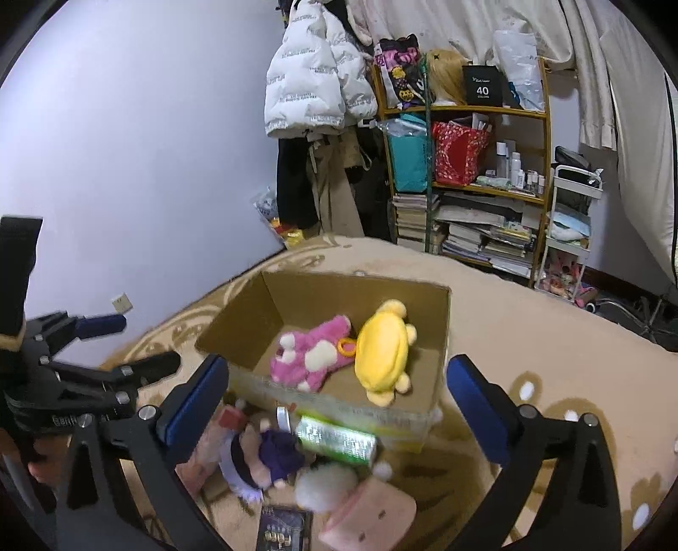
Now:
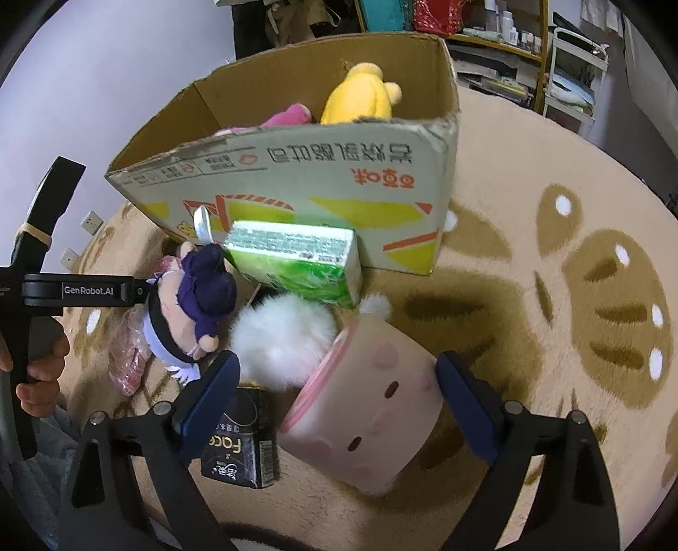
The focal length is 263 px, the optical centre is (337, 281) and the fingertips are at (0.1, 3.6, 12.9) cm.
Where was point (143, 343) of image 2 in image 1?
[212, 465]
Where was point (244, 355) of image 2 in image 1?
[303, 493]
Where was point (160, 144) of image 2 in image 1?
[233, 327]
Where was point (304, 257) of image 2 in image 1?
[347, 451]
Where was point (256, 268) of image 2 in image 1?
[315, 449]
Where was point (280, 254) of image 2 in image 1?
[332, 446]
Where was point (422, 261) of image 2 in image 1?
[414, 448]
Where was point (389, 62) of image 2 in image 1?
[412, 300]
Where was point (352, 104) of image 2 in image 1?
[382, 348]
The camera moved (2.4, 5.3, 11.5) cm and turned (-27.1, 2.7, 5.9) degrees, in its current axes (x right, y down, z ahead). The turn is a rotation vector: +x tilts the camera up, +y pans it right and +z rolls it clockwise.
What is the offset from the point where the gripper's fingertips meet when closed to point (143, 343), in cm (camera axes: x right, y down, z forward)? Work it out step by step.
Match in image 1: (212, 465)
Lens distortion: too large to triangulate
Depth ≈ 16.8 cm
Right of the camera ≈ -16.1 cm
Down from the camera ≈ 5.2 cm
From the fingertips = (right, down, depth) - fingertips = (-16.1, 5.2, 16.8) - (0.1, 3.6, 12.9) = (-16.2, 1.6, 3.9) cm
Between the fingers? no
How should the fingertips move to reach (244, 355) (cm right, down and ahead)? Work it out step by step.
Match in image 1: (303, 493)
Lens distortion: too large to triangulate
Depth ≈ 12.7 cm
Right of the camera ≈ -4.9 cm
Down from the camera ≈ 3.9 cm
From the fingertips = (right, down, depth) - fingertips = (-4.9, 3.9, 12.7) - (0.1, 3.6, 12.9) = (-5.0, 0.3, -0.2) cm
Between the fingers? maybe
